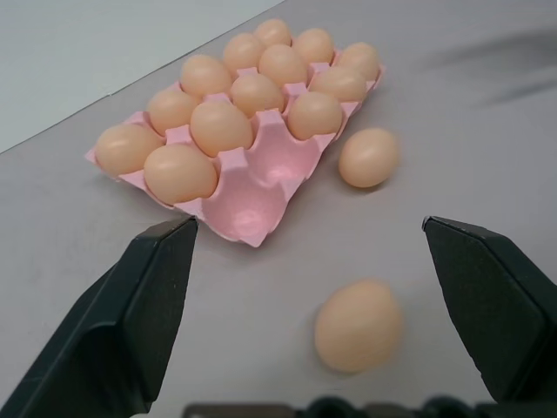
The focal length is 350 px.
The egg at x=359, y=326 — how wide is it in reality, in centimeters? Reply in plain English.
The span of the egg at x=359, y=326 from edge to edge is 4 centimeters.
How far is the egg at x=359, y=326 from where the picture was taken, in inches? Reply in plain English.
The egg at x=359, y=326 appears at a camera distance of 6 inches.
